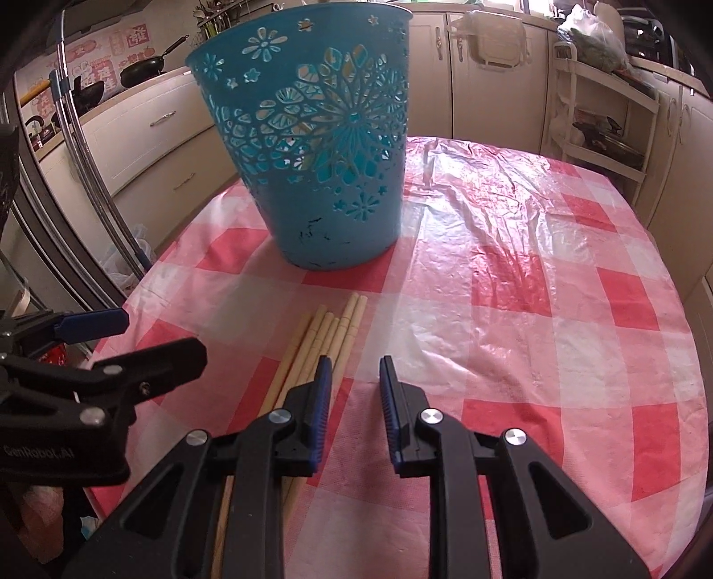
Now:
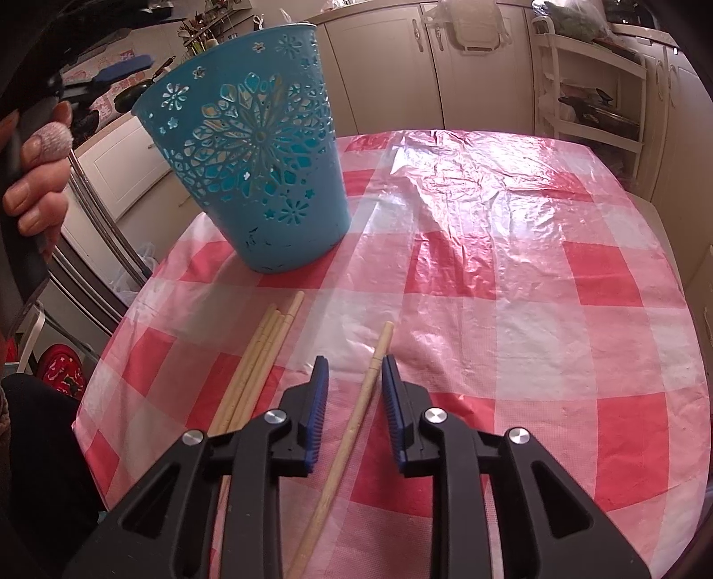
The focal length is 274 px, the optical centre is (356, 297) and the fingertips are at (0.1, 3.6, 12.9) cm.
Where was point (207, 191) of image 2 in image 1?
[272, 167]
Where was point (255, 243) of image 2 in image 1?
[311, 235]
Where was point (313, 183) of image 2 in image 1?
[387, 180]
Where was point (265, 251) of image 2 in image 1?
[321, 246]
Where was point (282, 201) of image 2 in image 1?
[356, 194]
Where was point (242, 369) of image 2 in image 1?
[296, 377]
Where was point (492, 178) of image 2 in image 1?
[531, 199]
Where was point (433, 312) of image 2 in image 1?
[501, 325]
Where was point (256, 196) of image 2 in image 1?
[331, 182]
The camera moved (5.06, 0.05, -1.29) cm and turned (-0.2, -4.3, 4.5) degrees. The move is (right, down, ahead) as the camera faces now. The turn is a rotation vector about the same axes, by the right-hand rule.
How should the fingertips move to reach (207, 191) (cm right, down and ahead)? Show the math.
Match in image 1: (272, 167)
Lens distortion: too large to triangulate
Depth ~ 13.8 cm
Right of the camera ~ -8.9 cm
Down from the camera ~ -6.4 cm
From the fingertips = (right, down, depth) - fingertips = (-8.9, -6.4, 13.8) - (0.1, 3.6, 12.9) = (-9.0, -10.0, 0.9) cm
Would closing now pinch that exact spot? no
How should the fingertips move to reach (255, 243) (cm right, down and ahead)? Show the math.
Match in image 1: (311, 235)
Lens distortion: too large to triangulate
Depth ~ 17.4 cm
Right of the camera ~ -6.8 cm
Down from the camera ~ -3.6 cm
From the fingertips = (right, down, depth) - fingertips = (-6.8, -3.6, 17.4) - (0.1, 3.6, 12.9) = (-6.9, -7.2, 4.5) cm
Would closing now pinch that exact spot? no
